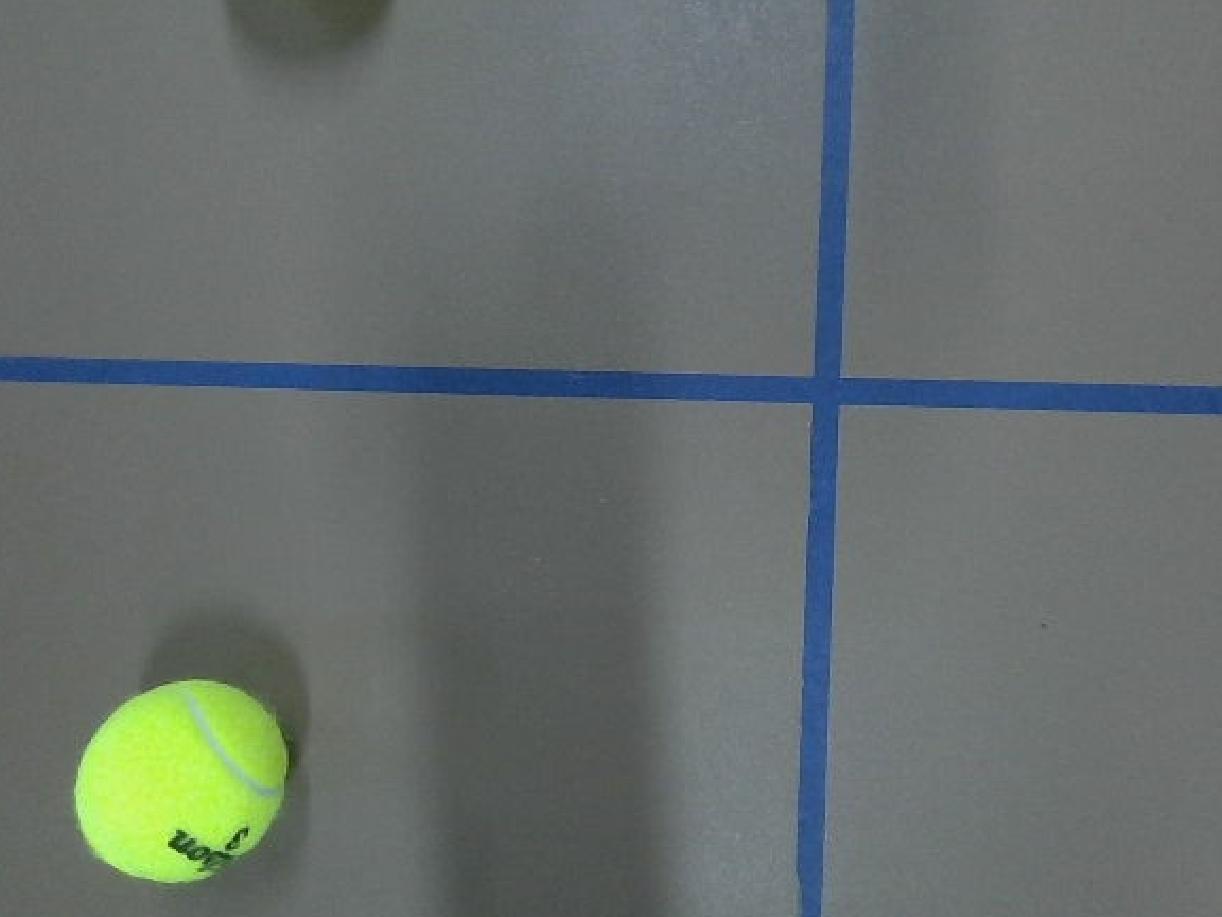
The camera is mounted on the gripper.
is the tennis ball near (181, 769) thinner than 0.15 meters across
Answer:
yep
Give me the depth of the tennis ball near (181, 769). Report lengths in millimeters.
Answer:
326 millimeters
